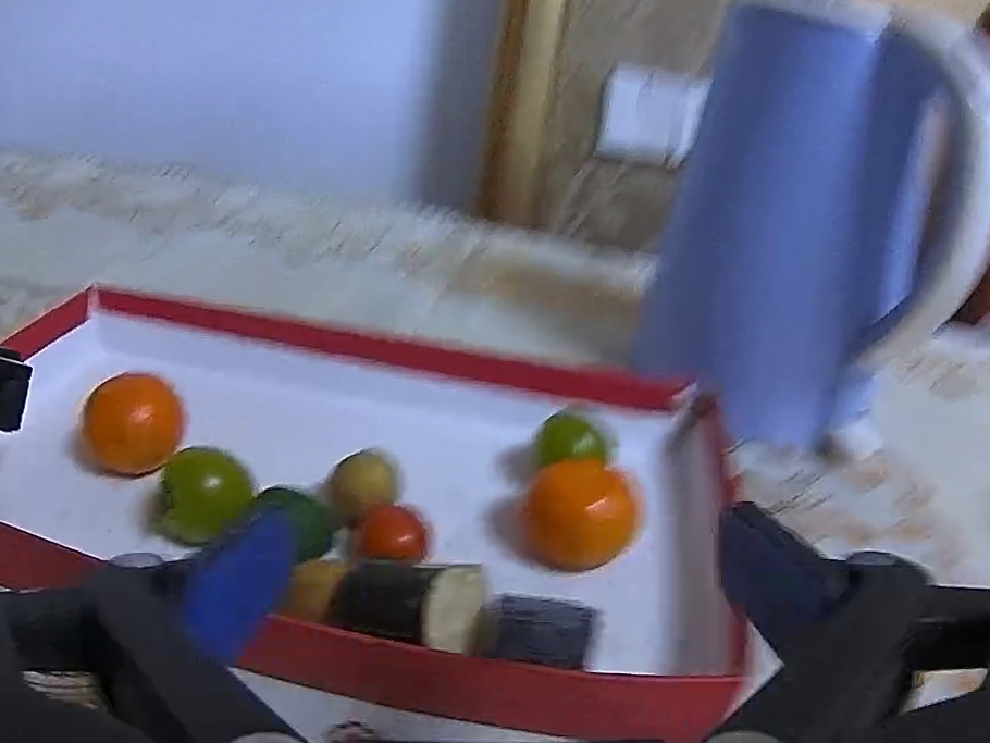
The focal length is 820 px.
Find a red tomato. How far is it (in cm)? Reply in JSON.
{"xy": [392, 530], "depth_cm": 27.0}
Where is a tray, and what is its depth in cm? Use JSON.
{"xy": [283, 393], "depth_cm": 38.2}
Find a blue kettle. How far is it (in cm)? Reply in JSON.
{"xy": [790, 280], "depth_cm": 38.5}
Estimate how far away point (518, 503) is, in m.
0.33
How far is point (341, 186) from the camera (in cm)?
103.0
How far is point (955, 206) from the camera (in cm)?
31.8
